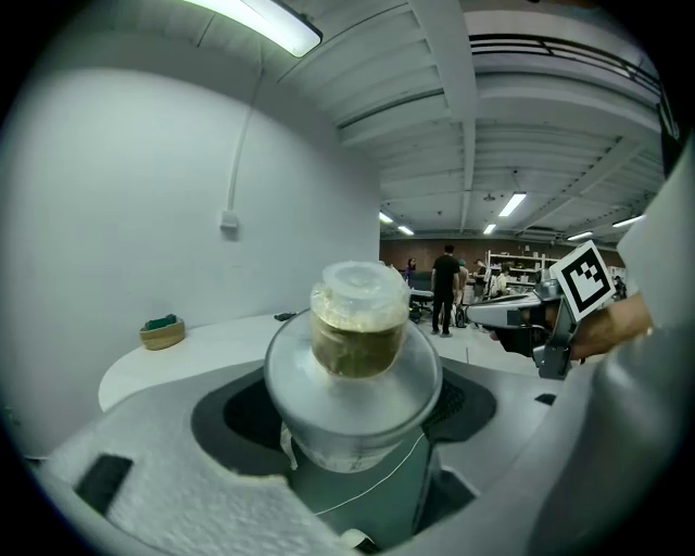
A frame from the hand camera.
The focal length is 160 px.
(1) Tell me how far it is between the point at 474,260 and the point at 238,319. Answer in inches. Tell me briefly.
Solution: The distance of the point at 474,260 from the point at 238,319 is about 246.2 inches.
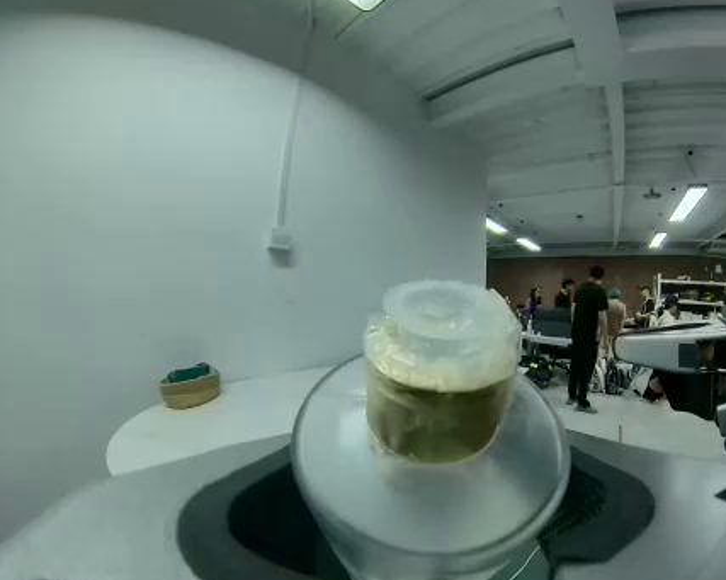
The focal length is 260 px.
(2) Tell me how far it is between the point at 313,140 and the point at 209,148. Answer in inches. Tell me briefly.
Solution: The distance of the point at 313,140 from the point at 209,148 is about 19.1 inches.
